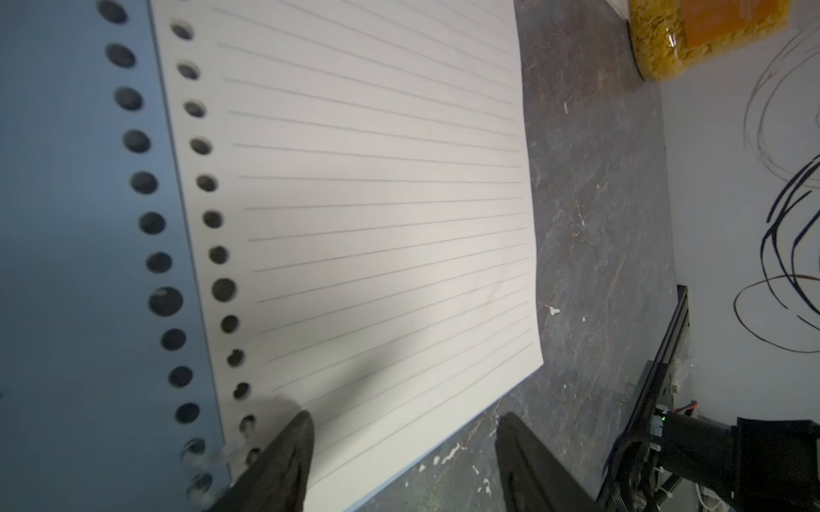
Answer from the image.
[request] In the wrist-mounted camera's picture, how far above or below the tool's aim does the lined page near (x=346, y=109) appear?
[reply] Up by 8.6 centimetres.
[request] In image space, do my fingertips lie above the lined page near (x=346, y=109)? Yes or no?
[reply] No.
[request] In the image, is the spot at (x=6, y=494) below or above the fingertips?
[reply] Below.
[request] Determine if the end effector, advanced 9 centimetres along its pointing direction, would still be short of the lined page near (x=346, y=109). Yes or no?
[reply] No.
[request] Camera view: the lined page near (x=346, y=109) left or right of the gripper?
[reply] Left.
